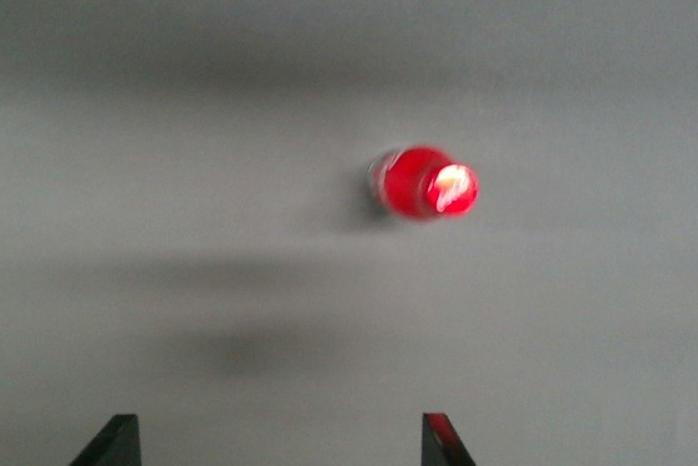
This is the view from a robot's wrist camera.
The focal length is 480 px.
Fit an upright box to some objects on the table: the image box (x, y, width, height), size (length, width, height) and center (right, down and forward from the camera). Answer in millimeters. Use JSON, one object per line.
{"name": "red bottle", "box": [370, 146, 109, 75], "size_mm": [44, 41, 166], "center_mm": [38, -37, 347]}

